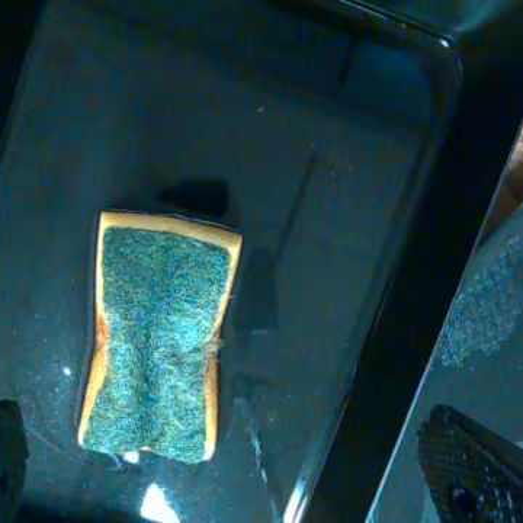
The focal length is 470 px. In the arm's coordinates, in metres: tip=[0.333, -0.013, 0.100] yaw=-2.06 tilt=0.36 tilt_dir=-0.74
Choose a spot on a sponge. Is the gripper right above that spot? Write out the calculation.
Sponge: pixel (159, 337)
Going straight down, the gripper lands at: (202, 329)
Error right in the image ≈ -0.016 m
Error up in the image ≈ -0.003 m
Image right, in the arm's axes = (cos(yaw), sin(yaw)) = (cos(-2.06), sin(-2.06)) = (-0.470, -0.883)
Image up, in the arm's axes = (-sin(yaw), cos(yaw)) = (0.883, -0.470)
Move = error right * image right + error up * image up = -0.016 * (-0.470, -0.883) + (-0.003) * (0.883, -0.470) = (0.005, 0.016) m
New position = tip + move = (0.333, -0.013) + (0.005, 0.016) = (0.338, 0.003) m
Length of the move = sqrt(0.005^2 + 0.016^2) = 0.017 m
Lined up (within 0.02 m)? 0.017 < 0.02, so yes
